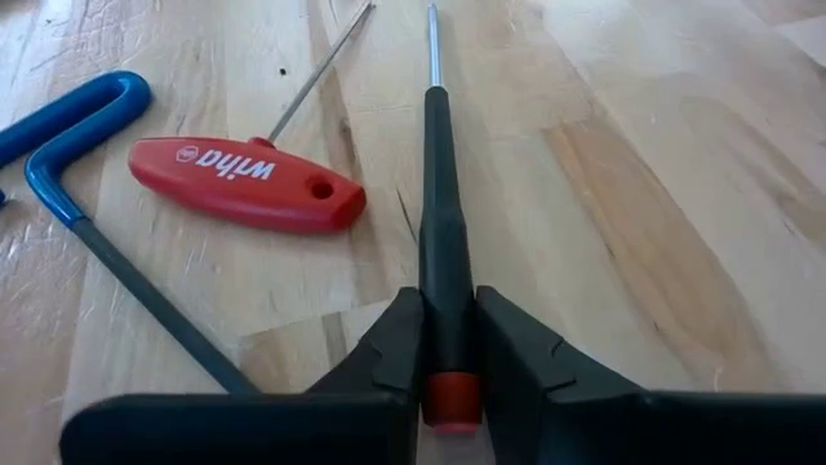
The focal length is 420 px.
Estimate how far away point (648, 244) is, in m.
0.12
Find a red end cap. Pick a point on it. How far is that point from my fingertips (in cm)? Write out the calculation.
Where the fingertips would meet: at (454, 309), depth ≈ 11.0 cm
Red end cap: at (452, 407), depth ≈ 8.6 cm
Forward = object depth − fingertip depth = 8.6 − 11.0 = -2.4 cm
Right of the fingertips ≈ -0.3 cm
Down from the fingertips ≈ 1.6 cm
Distance = √(forward² + right² + down²) = √((-2.4)² + (-0.3)² + 1.6²) = 2.9 cm
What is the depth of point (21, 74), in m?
0.17
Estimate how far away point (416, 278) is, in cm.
11.7
